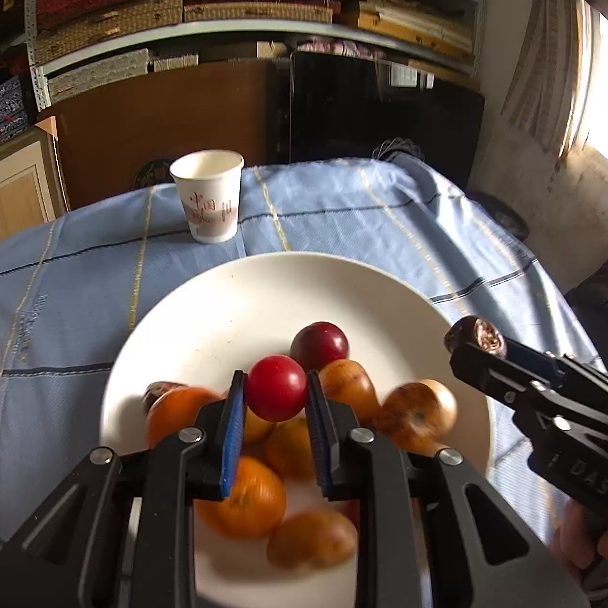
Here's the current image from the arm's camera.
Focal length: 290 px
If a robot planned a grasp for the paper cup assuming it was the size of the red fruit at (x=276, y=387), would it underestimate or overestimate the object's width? underestimate
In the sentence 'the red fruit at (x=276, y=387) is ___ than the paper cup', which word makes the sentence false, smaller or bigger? bigger
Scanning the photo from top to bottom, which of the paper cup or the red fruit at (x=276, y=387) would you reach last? the red fruit
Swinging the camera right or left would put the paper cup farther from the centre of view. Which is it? right
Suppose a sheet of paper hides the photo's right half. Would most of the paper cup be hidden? no
